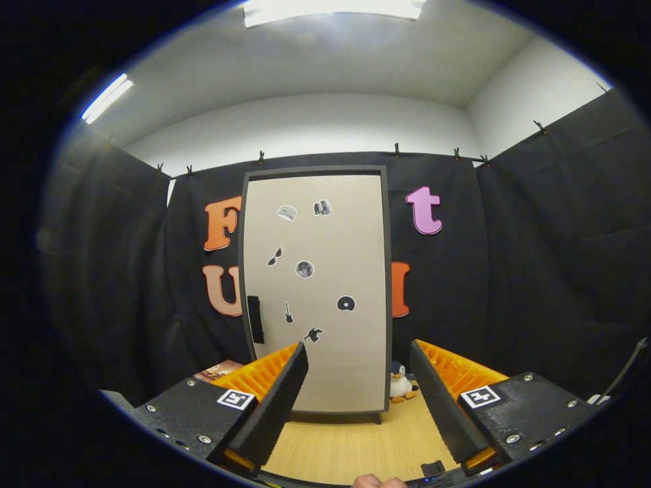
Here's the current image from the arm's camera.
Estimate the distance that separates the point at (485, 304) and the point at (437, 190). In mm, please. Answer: Roughly 731 mm in a straight line.
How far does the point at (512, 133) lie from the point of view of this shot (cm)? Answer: That's 92.6 cm.
